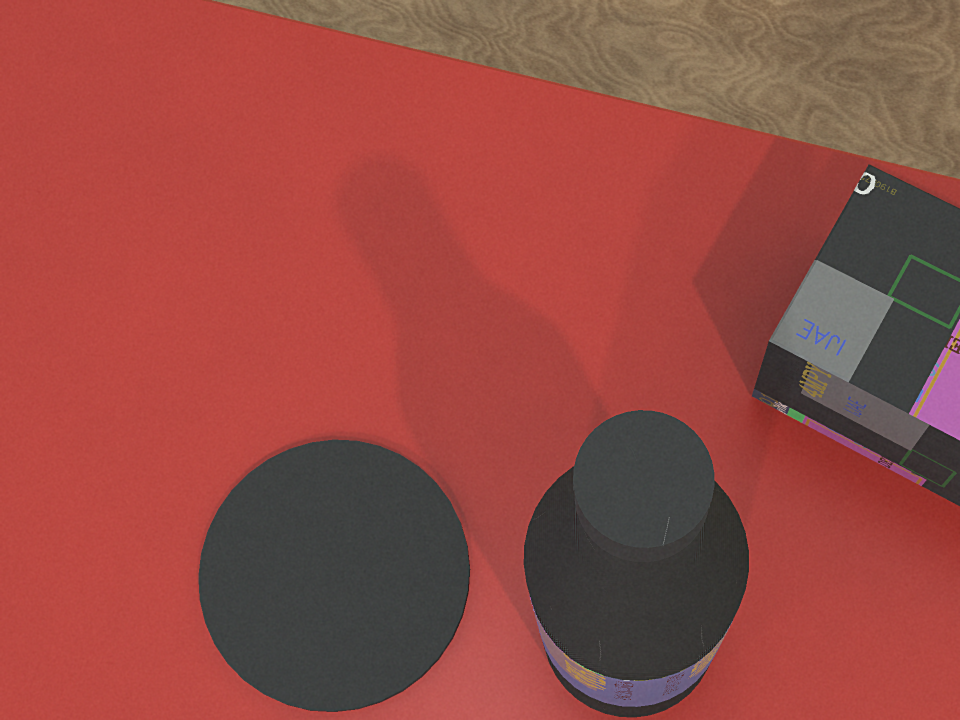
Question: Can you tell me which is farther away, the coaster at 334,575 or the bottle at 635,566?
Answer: The coaster

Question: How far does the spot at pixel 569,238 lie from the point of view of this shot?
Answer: About 0.612 m

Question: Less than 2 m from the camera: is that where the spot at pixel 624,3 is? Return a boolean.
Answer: True

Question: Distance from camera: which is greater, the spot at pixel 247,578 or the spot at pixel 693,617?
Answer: The spot at pixel 247,578

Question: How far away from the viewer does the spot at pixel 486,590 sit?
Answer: About 0.575 m

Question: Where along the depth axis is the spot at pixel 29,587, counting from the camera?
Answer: About 0.588 m

